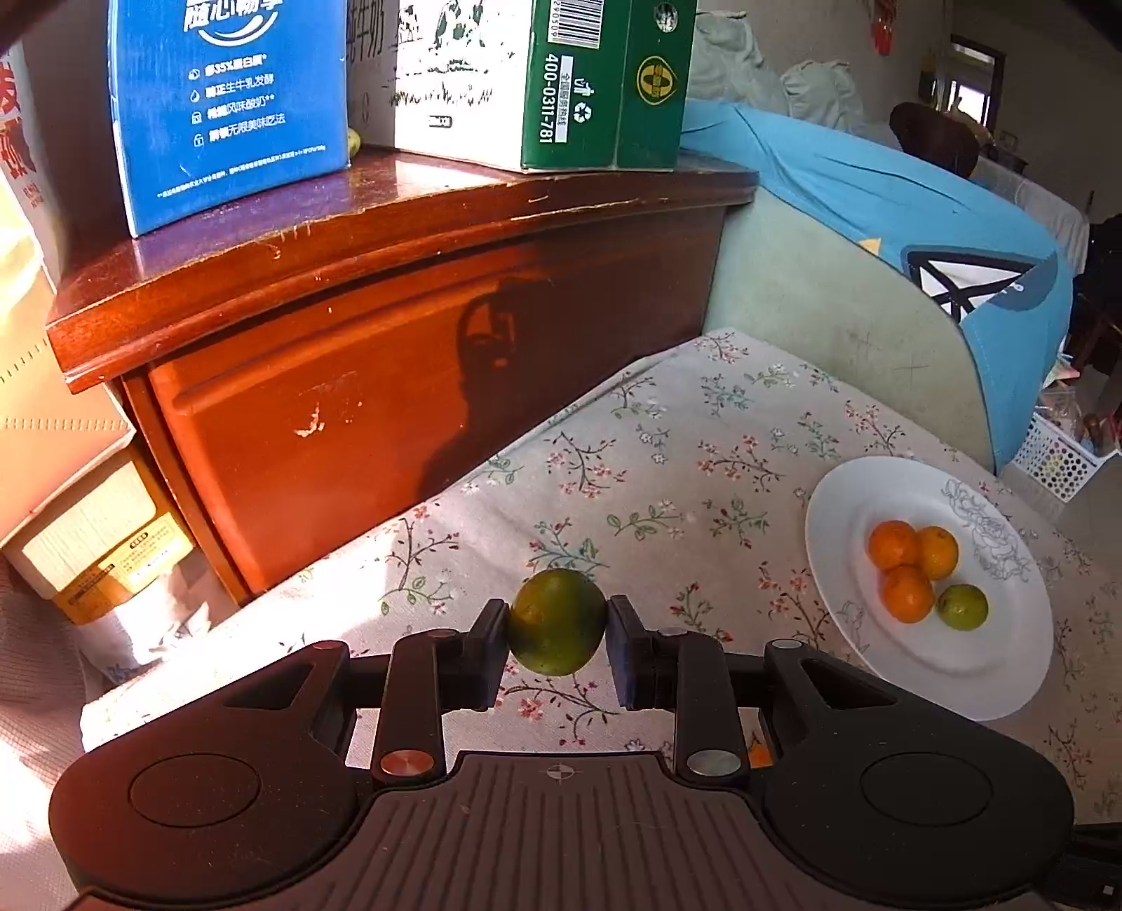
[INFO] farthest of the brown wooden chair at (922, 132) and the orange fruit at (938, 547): brown wooden chair
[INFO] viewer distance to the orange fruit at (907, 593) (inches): 9.2
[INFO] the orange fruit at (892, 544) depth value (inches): 10.1
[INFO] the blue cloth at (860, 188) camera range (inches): 12.7
